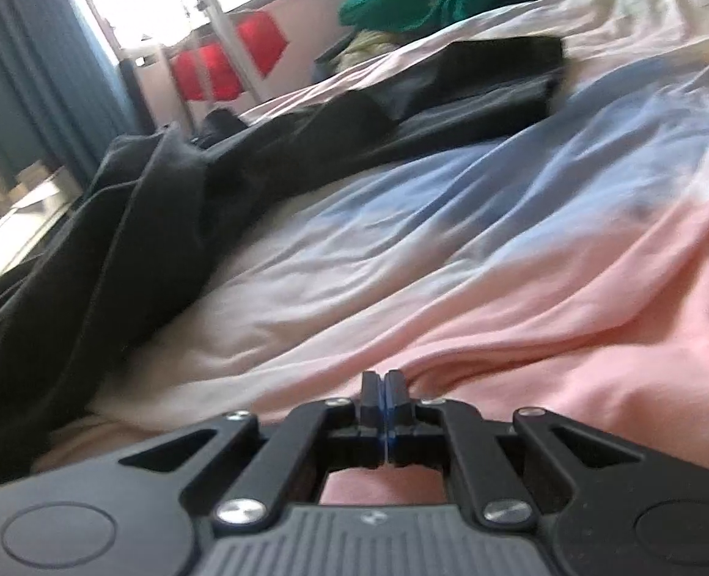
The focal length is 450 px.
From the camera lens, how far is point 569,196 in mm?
241

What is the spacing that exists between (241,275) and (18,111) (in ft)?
7.028

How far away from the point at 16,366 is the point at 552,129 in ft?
1.411

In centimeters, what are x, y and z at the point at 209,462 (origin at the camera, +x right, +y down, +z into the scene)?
(-2.5, 3.0, 7.1)

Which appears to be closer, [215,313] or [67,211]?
[215,313]

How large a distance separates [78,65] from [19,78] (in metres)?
0.348

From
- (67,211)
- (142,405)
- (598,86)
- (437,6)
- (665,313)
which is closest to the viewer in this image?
(665,313)

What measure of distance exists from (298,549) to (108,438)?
0.866ft

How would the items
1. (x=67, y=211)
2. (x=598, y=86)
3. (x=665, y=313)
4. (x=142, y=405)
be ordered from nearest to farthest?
(x=665, y=313)
(x=142, y=405)
(x=598, y=86)
(x=67, y=211)

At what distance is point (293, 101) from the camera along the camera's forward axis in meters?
0.651

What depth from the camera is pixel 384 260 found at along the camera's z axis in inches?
10.48

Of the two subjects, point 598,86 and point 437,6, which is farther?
point 437,6

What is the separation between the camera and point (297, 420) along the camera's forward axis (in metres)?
0.092

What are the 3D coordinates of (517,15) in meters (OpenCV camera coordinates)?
(0.246, -0.420, 0.576)

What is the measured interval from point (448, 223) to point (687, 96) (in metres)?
0.241

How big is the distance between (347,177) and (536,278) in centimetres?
22.7

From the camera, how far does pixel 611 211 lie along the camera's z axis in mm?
205

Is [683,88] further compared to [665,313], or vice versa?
[683,88]

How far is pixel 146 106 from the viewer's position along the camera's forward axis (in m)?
1.048

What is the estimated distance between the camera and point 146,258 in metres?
0.307

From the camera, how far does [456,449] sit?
7.6cm

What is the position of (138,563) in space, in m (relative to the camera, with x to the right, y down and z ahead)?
(-0.027, 0.034, 0.044)

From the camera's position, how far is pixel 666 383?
0.114 metres
